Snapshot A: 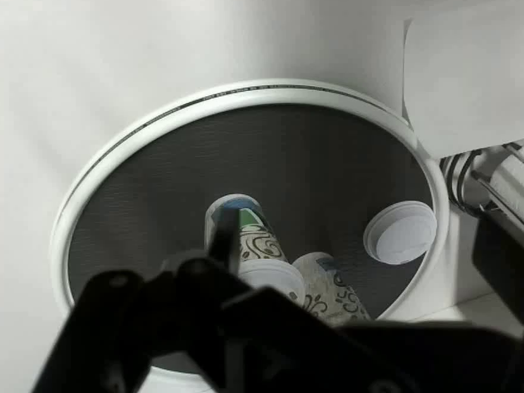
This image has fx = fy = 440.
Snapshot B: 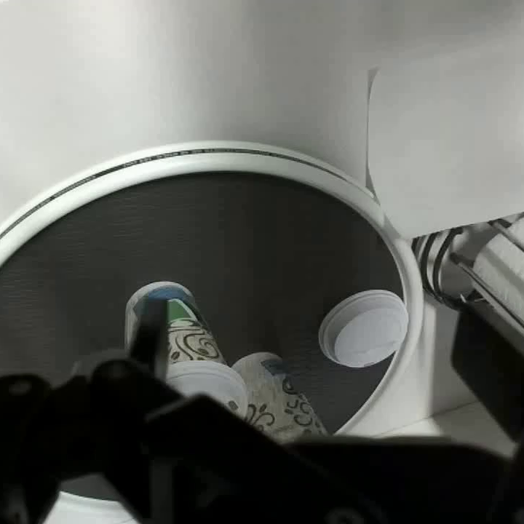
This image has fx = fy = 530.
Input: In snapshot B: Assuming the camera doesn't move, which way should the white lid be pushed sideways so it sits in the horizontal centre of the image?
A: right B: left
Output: B
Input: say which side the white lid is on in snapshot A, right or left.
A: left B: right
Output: B
